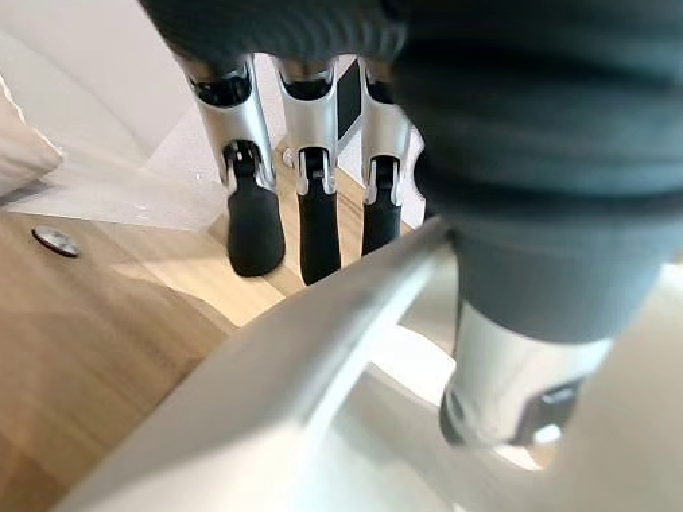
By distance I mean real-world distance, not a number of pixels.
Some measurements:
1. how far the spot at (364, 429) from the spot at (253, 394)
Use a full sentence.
Taking depth into account, the spot at (364, 429) and the spot at (253, 394) are 0.081 m apart.
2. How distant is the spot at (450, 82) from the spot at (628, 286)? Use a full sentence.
As the crow flies, the spot at (628, 286) to the spot at (450, 82) is 0.036 m.
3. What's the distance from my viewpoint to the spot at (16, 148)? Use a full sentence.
In this image, the depth of the spot at (16, 148) is roughly 0.502 m.
